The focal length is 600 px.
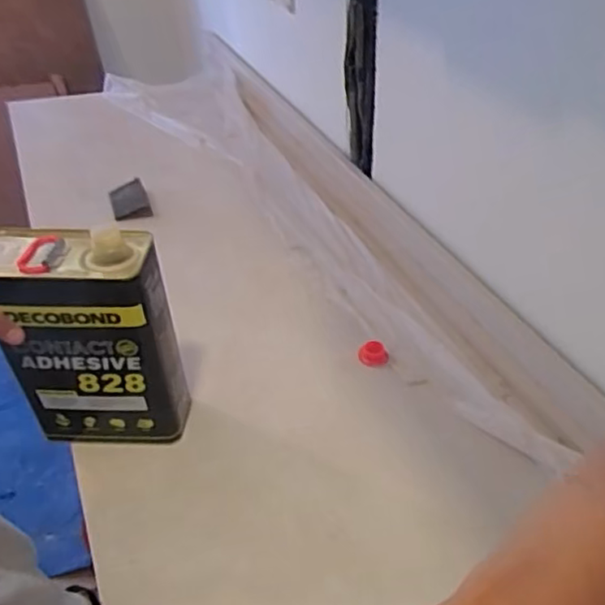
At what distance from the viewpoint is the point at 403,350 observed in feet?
2.844

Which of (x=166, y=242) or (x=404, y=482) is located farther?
(x=166, y=242)

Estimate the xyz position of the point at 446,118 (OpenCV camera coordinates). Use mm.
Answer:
(238, -295, 1009)

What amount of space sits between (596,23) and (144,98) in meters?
1.206

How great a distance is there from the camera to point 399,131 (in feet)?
3.543

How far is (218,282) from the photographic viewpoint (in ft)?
3.349

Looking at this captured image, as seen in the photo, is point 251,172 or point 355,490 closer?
point 355,490

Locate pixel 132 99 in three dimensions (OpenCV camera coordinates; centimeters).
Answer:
(-43.0, -51.4, 170.5)

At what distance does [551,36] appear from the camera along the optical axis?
0.832m

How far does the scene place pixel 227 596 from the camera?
0.607 m

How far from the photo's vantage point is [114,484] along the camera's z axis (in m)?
0.718

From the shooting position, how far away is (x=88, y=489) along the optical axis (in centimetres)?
71.7

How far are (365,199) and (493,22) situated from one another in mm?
366

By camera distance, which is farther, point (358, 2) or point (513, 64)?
point (358, 2)

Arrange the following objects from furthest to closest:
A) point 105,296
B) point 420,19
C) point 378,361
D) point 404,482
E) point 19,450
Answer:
point 19,450 → point 420,19 → point 378,361 → point 404,482 → point 105,296

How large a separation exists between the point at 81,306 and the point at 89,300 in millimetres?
12

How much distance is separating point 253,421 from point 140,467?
15.0 centimetres

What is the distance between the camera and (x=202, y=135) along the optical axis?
147.2cm

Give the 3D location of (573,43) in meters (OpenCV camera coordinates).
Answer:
(0.365, -0.344, 0.820)

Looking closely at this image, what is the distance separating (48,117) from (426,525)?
1532mm

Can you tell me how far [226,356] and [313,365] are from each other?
0.128 m

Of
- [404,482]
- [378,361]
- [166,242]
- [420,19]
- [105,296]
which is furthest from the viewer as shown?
[166,242]

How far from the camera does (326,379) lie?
0.844m
